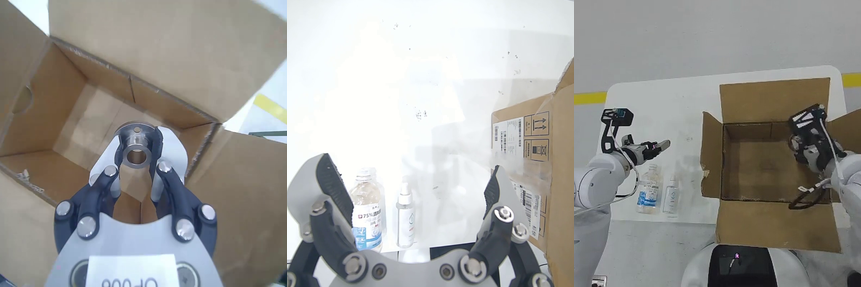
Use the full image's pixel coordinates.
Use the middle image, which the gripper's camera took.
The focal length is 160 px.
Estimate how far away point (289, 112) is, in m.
0.326
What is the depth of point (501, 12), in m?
0.338
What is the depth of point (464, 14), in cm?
33.3
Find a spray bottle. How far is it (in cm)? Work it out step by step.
Position in the image: (406, 220)
Edges: (404, 176), (406, 248)
Size in the image = sqrt((406 - 404)^2 + (248 - 176)^2) = 72 px
True size: about 15.3 cm
Distance from the camera = focal length * true size / size in the image = 160 * 15.3 / 72 = 34.0 cm
